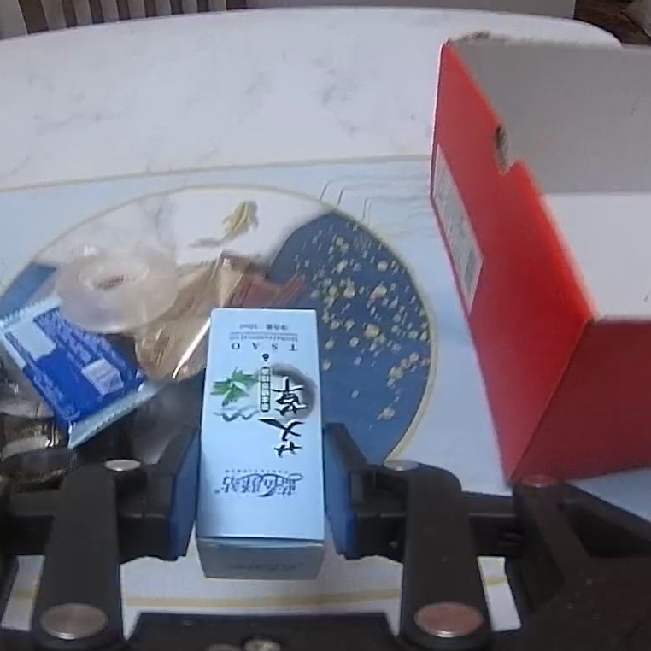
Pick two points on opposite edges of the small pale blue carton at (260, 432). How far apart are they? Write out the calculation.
Real size ≈ 6.3 cm
Opposite edges: (260, 309), (260, 578)
Size in the image = 578 − 309 = 269 px
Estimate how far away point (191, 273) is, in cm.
29.6
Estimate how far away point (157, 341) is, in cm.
26.0
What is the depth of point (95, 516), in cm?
7.9
